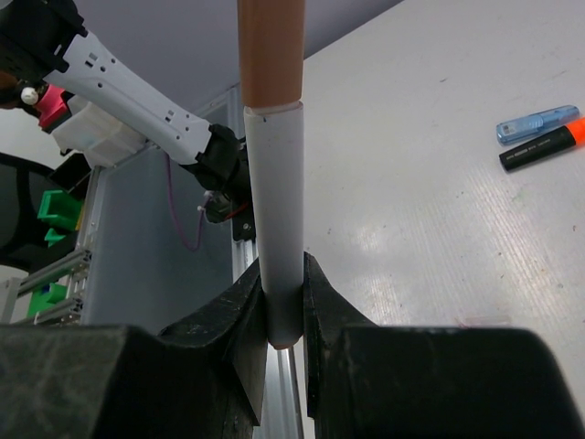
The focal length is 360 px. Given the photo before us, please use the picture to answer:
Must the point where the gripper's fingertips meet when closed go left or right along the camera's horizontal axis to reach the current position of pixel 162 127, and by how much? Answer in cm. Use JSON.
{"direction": "left", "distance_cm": 17.4}

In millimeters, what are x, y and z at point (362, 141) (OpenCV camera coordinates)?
(100, -120, 568)

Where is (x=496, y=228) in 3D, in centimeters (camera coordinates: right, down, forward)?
(23.0, 1.2, 41.5)

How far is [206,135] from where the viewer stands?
0.515 m

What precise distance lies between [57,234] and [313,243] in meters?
1.118

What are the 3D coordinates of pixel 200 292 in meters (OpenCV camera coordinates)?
(-0.170, 0.128, 0.617)

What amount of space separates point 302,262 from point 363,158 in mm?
465

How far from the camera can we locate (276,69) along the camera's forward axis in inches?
2.85

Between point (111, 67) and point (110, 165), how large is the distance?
1.992 feet

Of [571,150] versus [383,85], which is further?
[383,85]

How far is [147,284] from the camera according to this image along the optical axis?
698 mm

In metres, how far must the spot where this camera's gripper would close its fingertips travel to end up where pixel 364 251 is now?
0.356

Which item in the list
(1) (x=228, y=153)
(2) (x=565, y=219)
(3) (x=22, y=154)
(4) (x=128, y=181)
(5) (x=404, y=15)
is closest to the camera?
(2) (x=565, y=219)

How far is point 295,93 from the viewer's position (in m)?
0.078

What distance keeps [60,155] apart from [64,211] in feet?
0.888

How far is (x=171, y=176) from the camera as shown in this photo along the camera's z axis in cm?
80.4

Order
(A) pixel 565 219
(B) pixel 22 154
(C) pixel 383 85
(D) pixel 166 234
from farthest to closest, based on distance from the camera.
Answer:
(B) pixel 22 154, (D) pixel 166 234, (C) pixel 383 85, (A) pixel 565 219

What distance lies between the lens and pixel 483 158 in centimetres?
45.5

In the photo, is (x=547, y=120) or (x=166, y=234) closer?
(x=547, y=120)

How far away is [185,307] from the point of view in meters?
0.622

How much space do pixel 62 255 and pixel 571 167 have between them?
47.39 inches

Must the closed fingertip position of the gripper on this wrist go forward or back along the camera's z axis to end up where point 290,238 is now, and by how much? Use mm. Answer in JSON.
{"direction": "back", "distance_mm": 49}

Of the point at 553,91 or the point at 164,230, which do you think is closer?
the point at 553,91

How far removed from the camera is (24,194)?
1309 mm

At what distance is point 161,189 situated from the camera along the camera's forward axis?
80.2cm

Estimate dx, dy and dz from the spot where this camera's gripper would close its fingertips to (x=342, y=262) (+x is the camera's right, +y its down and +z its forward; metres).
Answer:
(0.065, 0.043, 0.353)

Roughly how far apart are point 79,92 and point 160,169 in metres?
0.437
